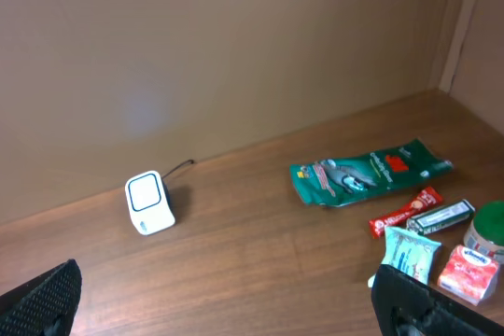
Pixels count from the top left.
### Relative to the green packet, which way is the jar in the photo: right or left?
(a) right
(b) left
a

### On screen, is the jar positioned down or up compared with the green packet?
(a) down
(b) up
a

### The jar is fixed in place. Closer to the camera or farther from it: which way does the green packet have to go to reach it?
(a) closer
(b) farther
a

